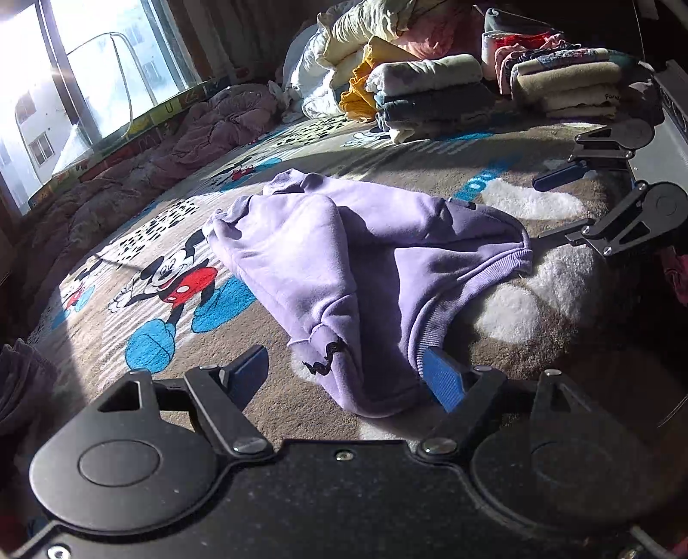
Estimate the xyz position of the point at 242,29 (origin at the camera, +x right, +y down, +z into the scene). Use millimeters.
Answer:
(-605, -1453, 1392)

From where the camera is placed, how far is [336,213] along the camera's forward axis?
308mm

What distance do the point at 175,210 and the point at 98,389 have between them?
0.659 metres

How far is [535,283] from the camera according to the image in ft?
0.723

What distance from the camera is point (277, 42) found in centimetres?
154.4

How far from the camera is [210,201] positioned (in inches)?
27.74

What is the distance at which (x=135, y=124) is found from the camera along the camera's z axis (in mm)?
1283

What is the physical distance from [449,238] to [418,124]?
0.390 m

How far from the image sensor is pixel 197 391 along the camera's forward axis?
0.248 feet

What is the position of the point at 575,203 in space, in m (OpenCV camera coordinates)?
(0.246, -0.079, 0.275)

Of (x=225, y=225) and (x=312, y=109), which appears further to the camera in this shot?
(x=312, y=109)

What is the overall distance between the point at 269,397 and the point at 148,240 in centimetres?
68.4

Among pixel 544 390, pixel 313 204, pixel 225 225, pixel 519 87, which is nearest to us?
pixel 544 390

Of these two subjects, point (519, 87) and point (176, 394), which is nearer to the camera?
point (176, 394)

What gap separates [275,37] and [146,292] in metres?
1.843

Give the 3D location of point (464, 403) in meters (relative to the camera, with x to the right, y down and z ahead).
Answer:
(0.030, 0.032, 0.073)

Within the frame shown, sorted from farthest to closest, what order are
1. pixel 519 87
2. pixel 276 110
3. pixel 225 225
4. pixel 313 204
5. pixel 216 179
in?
pixel 276 110, pixel 216 179, pixel 519 87, pixel 225 225, pixel 313 204

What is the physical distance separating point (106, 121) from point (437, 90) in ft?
5.521

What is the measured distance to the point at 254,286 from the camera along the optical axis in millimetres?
297

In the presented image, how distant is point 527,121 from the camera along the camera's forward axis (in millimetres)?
485

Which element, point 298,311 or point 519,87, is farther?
point 519,87

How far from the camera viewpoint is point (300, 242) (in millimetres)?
289

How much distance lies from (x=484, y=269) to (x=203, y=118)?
1638 millimetres
